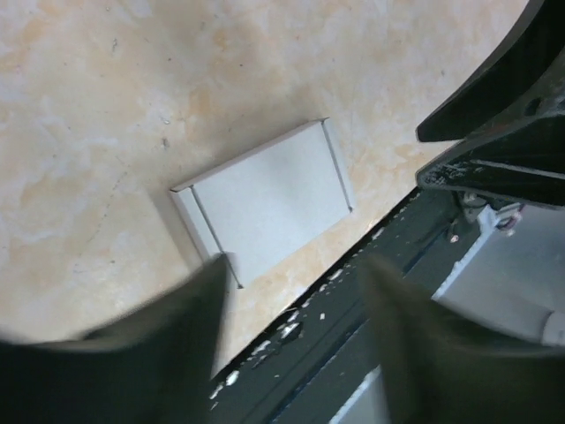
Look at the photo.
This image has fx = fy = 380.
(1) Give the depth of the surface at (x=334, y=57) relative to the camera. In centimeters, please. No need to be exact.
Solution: I'd say 33 centimeters.
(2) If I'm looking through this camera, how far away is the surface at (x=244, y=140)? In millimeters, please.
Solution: I'd say 287 millimeters.
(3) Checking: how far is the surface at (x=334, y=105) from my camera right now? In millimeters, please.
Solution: Looks like 332 millimeters.
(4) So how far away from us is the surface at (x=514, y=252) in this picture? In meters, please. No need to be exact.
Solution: Roughly 0.53 meters.
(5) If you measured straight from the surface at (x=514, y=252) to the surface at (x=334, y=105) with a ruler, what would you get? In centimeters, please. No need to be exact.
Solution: Around 38 centimeters.
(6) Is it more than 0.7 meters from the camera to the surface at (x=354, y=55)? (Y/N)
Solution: N
